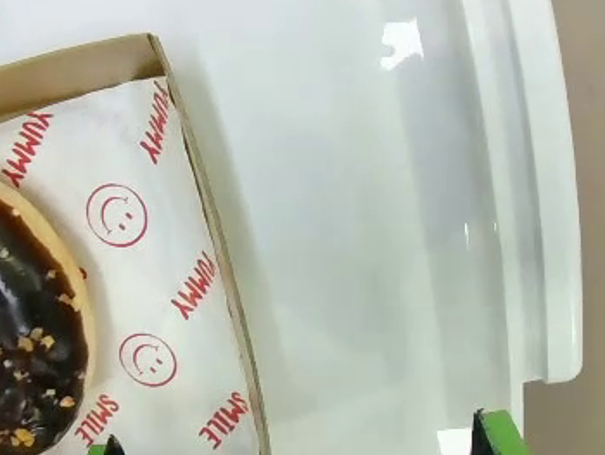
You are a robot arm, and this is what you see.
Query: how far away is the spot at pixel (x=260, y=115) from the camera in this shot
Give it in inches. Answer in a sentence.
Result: Relative to the camera, the spot at pixel (x=260, y=115) sits at a depth of 5.9in.
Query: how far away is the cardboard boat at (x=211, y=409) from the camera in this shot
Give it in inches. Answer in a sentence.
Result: Relative to the camera, the cardboard boat at (x=211, y=409) sits at a depth of 7.0in.
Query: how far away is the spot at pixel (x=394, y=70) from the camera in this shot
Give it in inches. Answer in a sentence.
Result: Relative to the camera, the spot at pixel (x=394, y=70) sits at a depth of 5.6in.
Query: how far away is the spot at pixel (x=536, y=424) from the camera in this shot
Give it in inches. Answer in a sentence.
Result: Relative to the camera, the spot at pixel (x=536, y=424) sits at a depth of 7.1in.
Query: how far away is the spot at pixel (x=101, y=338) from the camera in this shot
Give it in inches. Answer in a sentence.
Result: Relative to the camera, the spot at pixel (x=101, y=338) sits at a depth of 6.8in.
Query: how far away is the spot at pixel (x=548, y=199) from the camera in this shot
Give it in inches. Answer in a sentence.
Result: Relative to the camera, the spot at pixel (x=548, y=199) sits at a depth of 5.1in.
